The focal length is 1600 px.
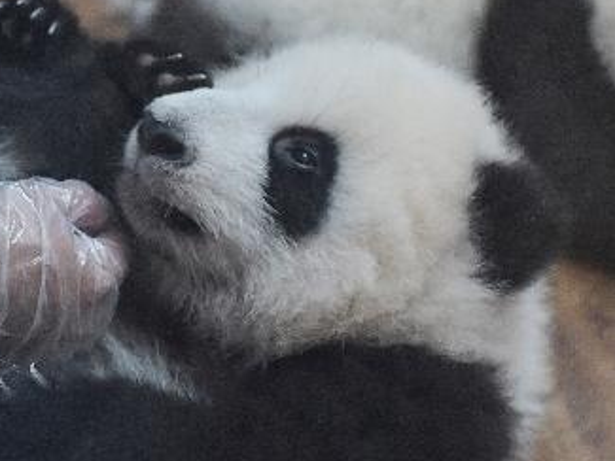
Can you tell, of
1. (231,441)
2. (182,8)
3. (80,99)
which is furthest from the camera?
(182,8)

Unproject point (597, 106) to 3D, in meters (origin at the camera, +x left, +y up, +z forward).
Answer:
(-0.47, 0.20, 2.68)

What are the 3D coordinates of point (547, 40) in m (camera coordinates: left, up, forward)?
(-0.39, 0.31, 2.68)

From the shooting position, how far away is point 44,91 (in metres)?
2.31

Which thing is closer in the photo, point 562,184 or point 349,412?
point 349,412

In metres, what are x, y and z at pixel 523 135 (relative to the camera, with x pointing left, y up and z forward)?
(-0.35, 0.16, 2.65)

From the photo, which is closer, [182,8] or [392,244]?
[392,244]

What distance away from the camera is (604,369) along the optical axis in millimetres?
2526

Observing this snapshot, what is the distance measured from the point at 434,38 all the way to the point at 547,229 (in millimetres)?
778

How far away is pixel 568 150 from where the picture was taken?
8.68 ft

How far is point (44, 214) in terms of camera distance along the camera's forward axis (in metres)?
2.00

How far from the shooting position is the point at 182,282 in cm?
212

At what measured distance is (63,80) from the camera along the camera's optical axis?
92.1 inches

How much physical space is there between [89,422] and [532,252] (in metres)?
0.59

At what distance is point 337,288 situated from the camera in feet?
6.55

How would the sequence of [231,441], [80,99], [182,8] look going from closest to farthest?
1. [231,441]
2. [80,99]
3. [182,8]

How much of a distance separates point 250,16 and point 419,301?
34.2 inches

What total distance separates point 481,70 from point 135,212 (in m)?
0.83

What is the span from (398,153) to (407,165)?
0.07 ft

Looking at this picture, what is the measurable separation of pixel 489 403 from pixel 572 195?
0.73 meters

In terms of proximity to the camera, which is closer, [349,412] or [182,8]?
[349,412]

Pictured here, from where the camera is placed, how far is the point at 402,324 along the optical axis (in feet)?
6.55

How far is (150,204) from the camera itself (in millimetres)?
2088
